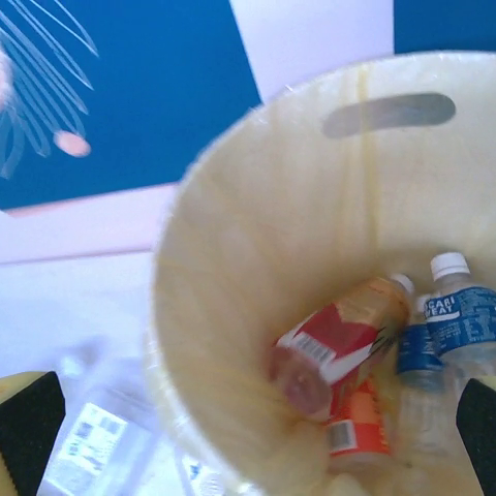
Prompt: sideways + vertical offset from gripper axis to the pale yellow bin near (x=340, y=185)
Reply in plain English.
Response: It's 6.5 centimetres right and 2.8 centimetres down in the gripper's frame.

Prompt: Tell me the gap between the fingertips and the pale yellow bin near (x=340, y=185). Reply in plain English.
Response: Close to 25.3 centimetres.

